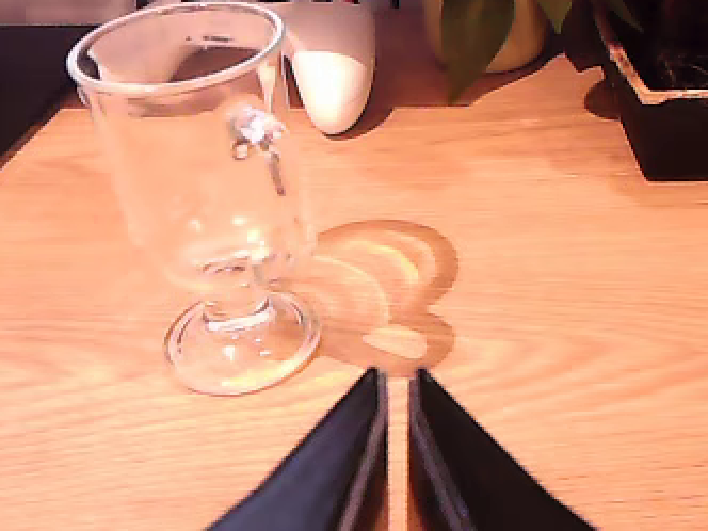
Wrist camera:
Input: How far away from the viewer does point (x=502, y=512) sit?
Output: Roughly 9.3 centimeters
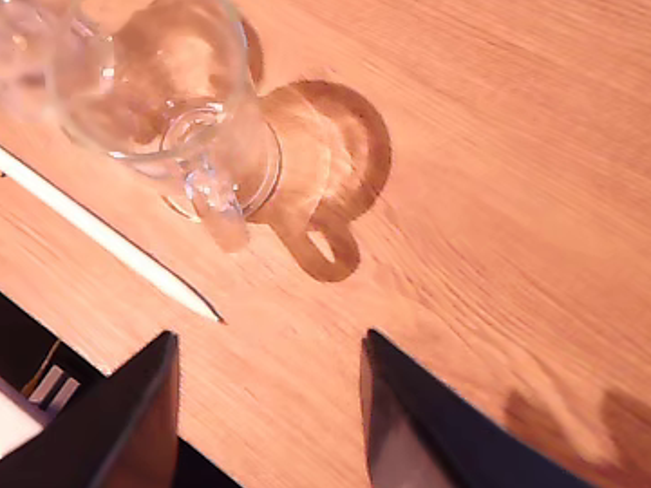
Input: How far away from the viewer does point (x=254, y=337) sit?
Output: Roughly 33.4 centimeters
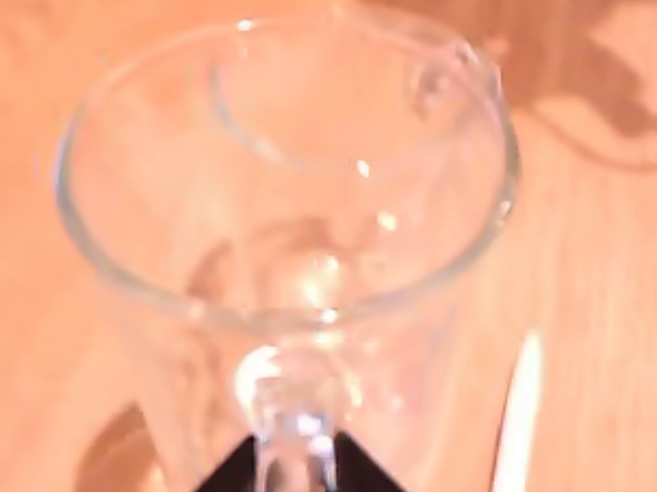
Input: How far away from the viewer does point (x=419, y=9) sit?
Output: Roughly 46.0 centimeters
